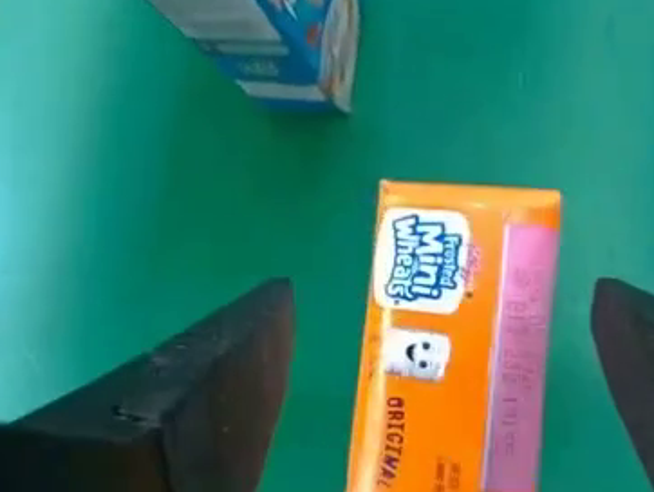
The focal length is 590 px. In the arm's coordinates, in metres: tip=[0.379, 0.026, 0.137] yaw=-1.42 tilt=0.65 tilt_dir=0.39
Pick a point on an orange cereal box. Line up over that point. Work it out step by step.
Orange cereal box: at (454, 350)
Where the gripper would land: (451, 309)
Error right in the image ≈ 0.000 m
Error up in the image ≈ -0.008 m
Image right, in the arm's axes = (cos(yaw), sin(yaw)) = (cos(-1.42), sin(-1.42)) = (0.150, -0.989)
Image up, in the arm's axes = (-sin(yaw), cos(yaw)) = (0.989, 0.150)
Move = error right · image right + error up · image up = 0.000 · (0.150, -0.989) + (-0.008) · (0.989, 0.150) = (-0.008, -0.001) m
Goal = tip + move = (0.379, 0.026) + (-0.008, -0.001) = (0.371, 0.025) m
Distance to move = √((-0.008)² + (-0.001)²) = 0.008 m
Lined up before moving (within 0.02 m)? 0.008 < 0.02, so yes
